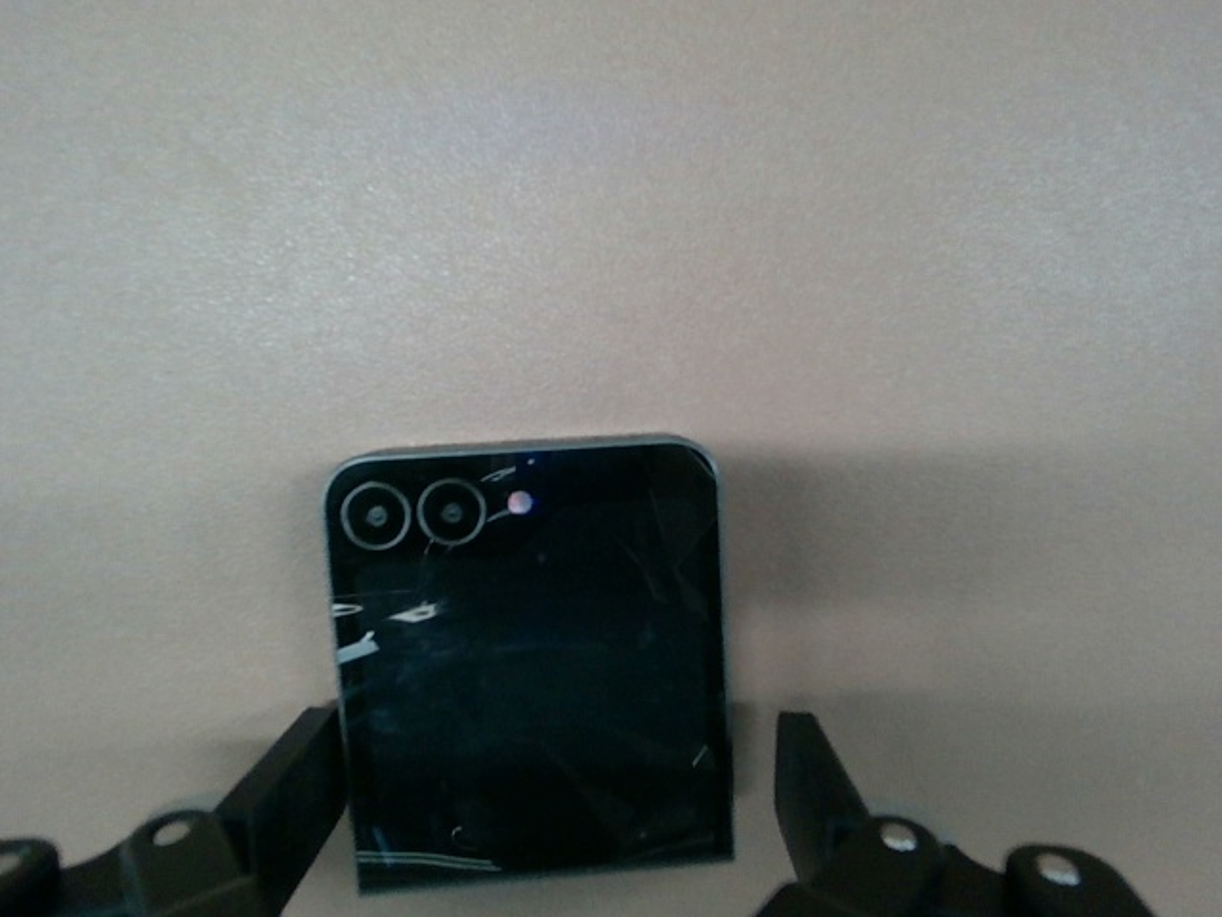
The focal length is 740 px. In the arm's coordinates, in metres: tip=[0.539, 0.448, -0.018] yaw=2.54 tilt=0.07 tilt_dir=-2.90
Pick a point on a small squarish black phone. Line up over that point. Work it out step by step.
Small squarish black phone: at (527, 591)
Where the gripper would land: (567, 730)
Error right in the image ≈ -0.007 m
Error up in the image ≈ 0.038 m
Image right, in the arm's axes = (cos(yaw), sin(yaw)) = (cos(2.54), sin(2.54)) = (-0.824, 0.566)
Image up, in the arm's axes = (-sin(yaw), cos(yaw)) = (-0.566, -0.824)
Move = error right · image right + error up · image up = -0.007 · (-0.824, 0.566) + 0.038 · (-0.566, -0.824) = (-0.016, -0.035) m
Target = tip + move = (0.539, 0.448) + (-0.016, -0.035) = (0.523, 0.413) m
Distance to move = √((-0.016)² + (-0.035)²) = 0.038 m
Lined up before moving (within 0.02 m)? 0.038 ≥ 0.02, so no
